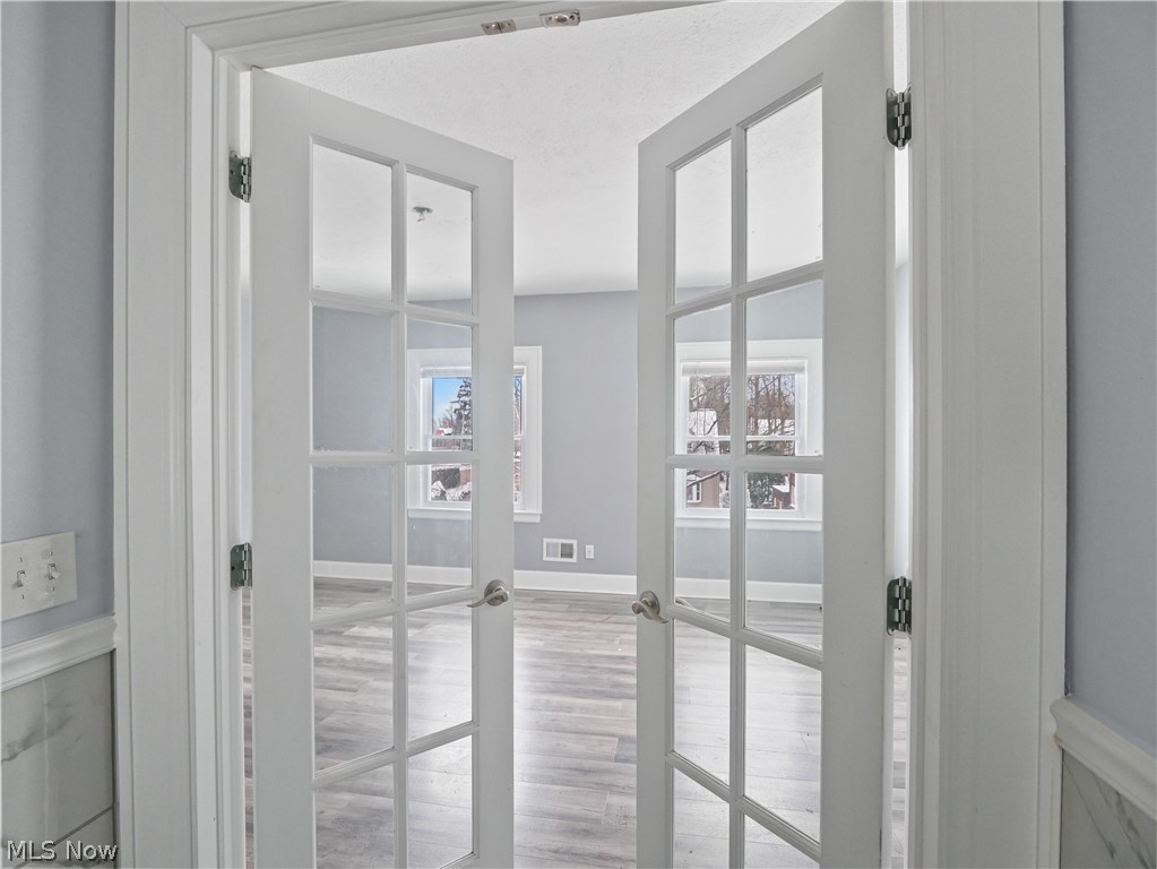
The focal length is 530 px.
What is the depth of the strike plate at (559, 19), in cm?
94.5
